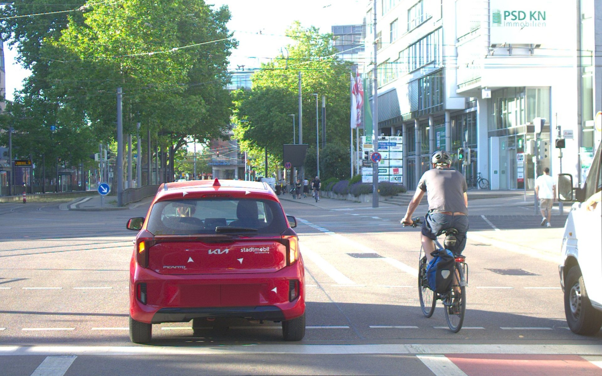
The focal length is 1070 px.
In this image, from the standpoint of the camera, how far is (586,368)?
8.75 metres

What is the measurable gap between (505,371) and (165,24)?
55.5m

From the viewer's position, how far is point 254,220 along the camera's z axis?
9401 millimetres

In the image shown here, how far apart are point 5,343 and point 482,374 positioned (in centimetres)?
435

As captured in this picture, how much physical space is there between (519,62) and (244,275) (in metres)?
58.8

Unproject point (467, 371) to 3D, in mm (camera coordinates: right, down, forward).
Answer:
(1353, 1490, 8605)

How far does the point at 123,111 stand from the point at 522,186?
26.2m

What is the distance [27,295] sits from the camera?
13759mm

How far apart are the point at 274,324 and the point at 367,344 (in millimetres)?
1135

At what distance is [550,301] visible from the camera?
45.6 feet

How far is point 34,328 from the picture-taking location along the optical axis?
10882 millimetres

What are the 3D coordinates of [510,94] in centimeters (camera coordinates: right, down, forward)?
(1398, -589, 7086)

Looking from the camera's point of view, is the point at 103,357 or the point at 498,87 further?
the point at 498,87

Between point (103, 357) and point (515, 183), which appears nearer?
point (103, 357)

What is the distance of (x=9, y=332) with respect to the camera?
10.5 meters

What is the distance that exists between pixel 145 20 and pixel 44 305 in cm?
5086

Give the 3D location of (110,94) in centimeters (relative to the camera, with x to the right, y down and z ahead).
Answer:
(-1098, -520, 6260)

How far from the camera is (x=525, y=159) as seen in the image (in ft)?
224

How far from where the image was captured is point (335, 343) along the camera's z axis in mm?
9901

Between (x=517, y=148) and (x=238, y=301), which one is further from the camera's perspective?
(x=517, y=148)

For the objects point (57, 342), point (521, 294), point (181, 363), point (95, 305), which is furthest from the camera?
point (521, 294)

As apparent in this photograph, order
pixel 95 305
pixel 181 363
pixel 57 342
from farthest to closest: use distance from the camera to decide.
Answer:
pixel 95 305 > pixel 57 342 > pixel 181 363

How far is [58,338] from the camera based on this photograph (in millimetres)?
10164
